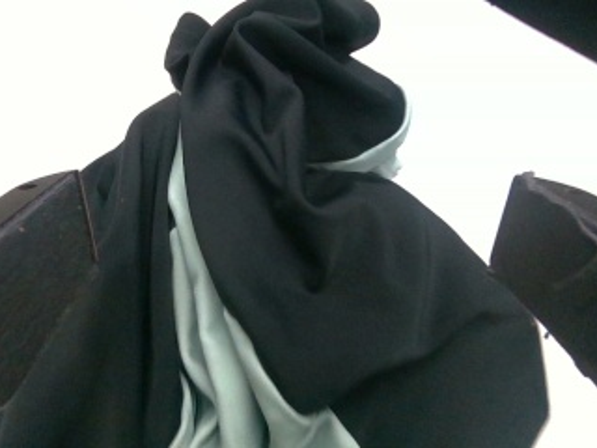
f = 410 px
How much farther than the point at 461,419 is the point at 38,45 from the camera, in centimeters? Leave out the unit. 11.5
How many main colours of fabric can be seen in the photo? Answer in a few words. Two colours
I want to know how far the bunched black cloth @ 290,232 is from the camera. In centimeters, please. Leave out the unit. 12.9
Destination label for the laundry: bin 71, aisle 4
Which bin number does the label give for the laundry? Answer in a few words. Bin 71
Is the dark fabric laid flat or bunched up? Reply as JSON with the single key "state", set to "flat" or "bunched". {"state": "bunched"}
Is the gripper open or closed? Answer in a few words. It is open
Need depth of the point at 163,40 from the camera. In centimeters, please. Leave out the unit. 28.7
